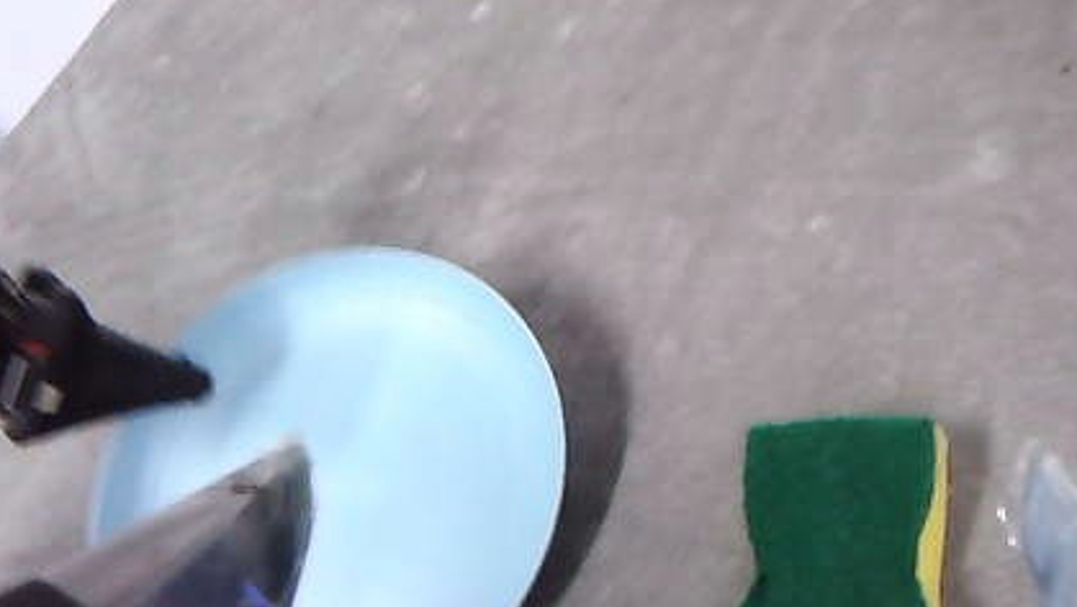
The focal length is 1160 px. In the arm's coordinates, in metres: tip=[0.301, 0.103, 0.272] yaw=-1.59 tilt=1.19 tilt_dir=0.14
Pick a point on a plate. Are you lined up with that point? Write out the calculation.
Plate: at (353, 489)
Spot straight below the gripper: below the picture
Error right in the picture ≈ -0.245 m
Error up in the picture ≈ 0.213 m
Picture right, in the arm's axes = (cos(yaw), sin(yaw)) = (cos(-1.59), sin(-1.59)) = (-0.019, -1.000)
Picture up, in the arm's axes = (-sin(yaw), cos(yaw)) = (1.000, -0.019)
Move = error right · picture right + error up · picture up = -0.245 · (-0.019, -1.000) + 0.213 · (1.000, -0.019) = (0.218, 0.241) m
Goal = tip + move = (0.301, 0.103) + (0.218, 0.241) = (0.519, 0.344) m
Length of the move = √(0.218² + 0.241²) = 0.325 m
Lined up (within 0.02 m)? 0.325 ≥ 0.02, so no
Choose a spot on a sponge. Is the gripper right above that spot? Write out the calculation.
Sponge: at (836, 579)
Spot straight below the gripper: below the picture
Error right in the picture ≈ -0.027 m
Error up in the picture ≈ 0.109 m
Picture right, in the arm's axes = (cos(yaw), sin(yaw)) = (cos(-1.59), sin(-1.59)) = (-0.019, -1.000)
Picture up, in the arm's axes = (-sin(yaw), cos(yaw)) = (1.000, -0.019)
Move = error right · picture right + error up · picture up = -0.027 · (-0.019, -1.000) + 0.109 · (1.000, -0.019) = (0.110, 0.025) m
Goal = tip + move = (0.301, 0.103) + (0.110, 0.025) = (0.411, 0.128) m
Length of the move = √(0.110² + 0.025²) = 0.113 m
Lined up (within 0.02 m)? 0.113 ≥ 0.02, so no
